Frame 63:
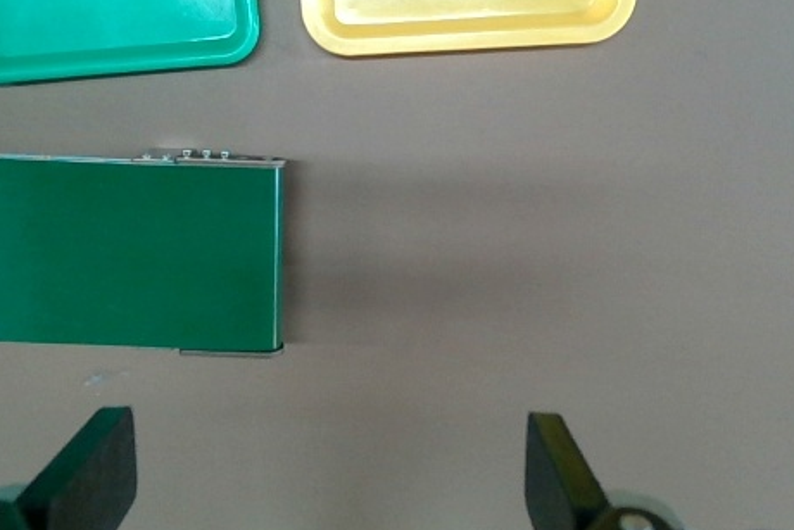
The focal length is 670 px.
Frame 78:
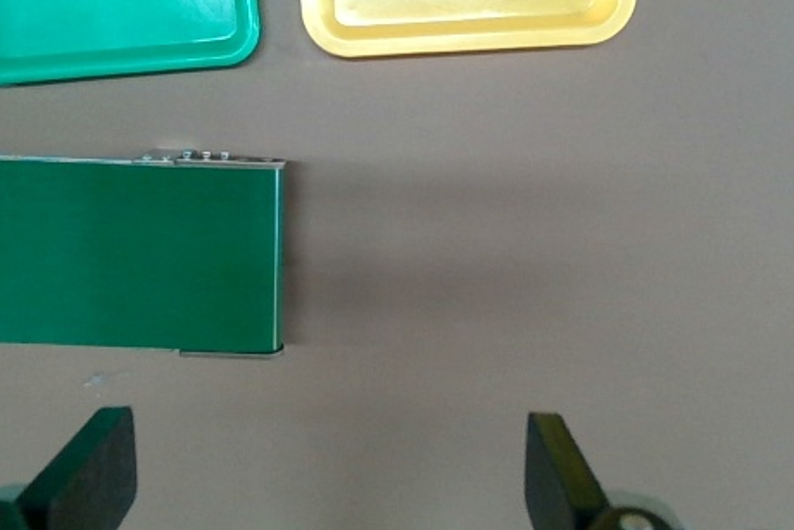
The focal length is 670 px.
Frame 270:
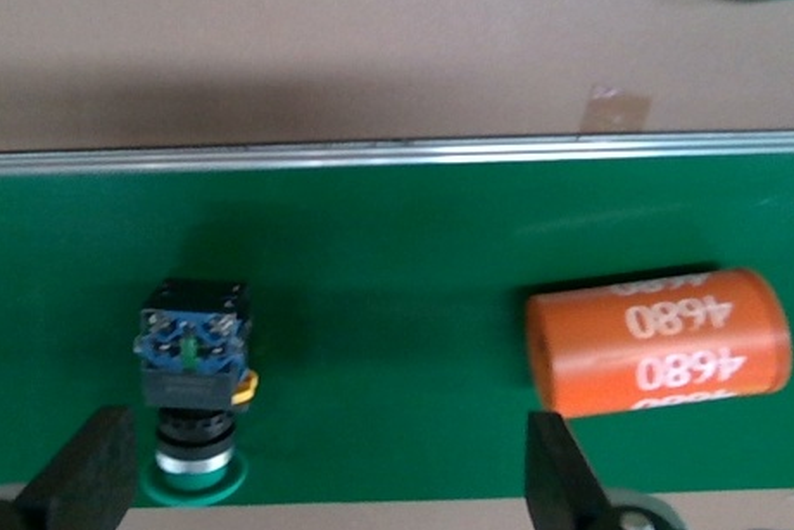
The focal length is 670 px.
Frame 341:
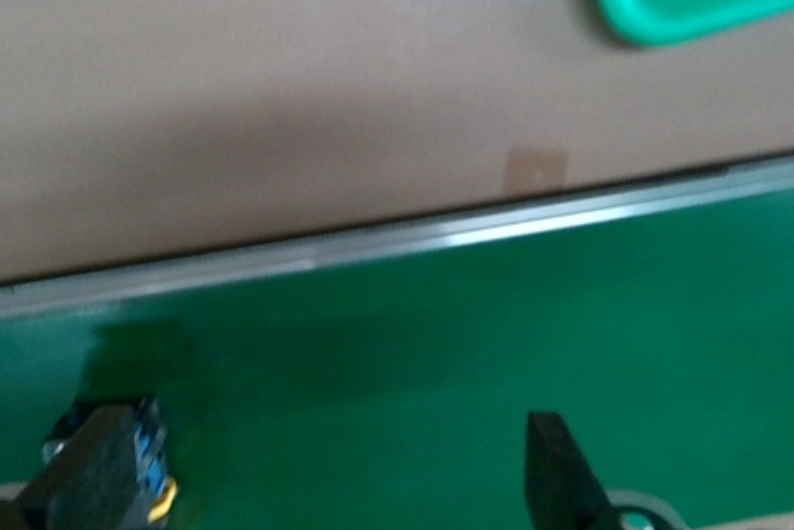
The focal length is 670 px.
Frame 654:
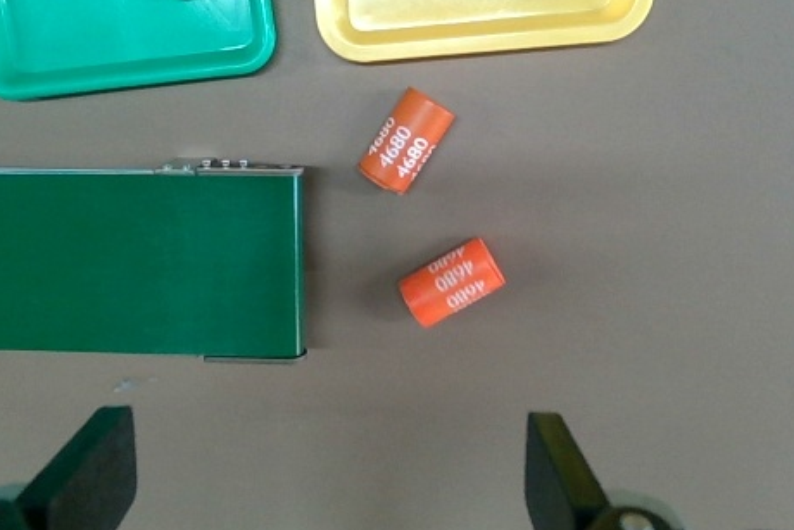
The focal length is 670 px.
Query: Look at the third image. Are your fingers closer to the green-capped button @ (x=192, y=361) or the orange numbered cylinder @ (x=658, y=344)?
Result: The green-capped button.
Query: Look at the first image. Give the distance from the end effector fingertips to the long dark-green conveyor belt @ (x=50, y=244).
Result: 42.7cm.
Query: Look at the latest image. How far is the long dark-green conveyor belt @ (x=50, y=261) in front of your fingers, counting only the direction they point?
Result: 36.4cm.
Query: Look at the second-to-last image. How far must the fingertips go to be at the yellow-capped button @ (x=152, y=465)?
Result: 12.1cm.
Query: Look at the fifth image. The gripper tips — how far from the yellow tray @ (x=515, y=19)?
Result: 44.6cm.
